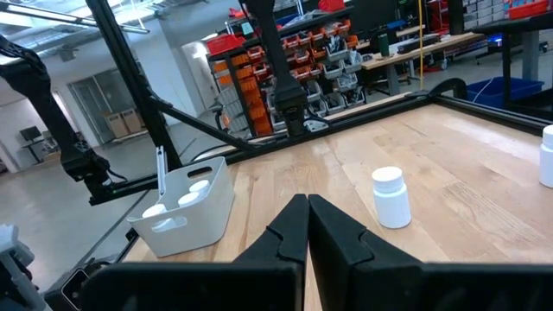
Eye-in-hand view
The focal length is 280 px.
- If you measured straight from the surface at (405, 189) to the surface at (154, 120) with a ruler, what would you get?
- Roughly 2.1 feet
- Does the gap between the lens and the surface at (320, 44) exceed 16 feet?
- No
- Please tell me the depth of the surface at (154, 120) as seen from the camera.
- Roughly 2.4 feet
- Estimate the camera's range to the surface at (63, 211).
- Roughly 12.1 feet
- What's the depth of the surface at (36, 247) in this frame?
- Roughly 9.4 feet
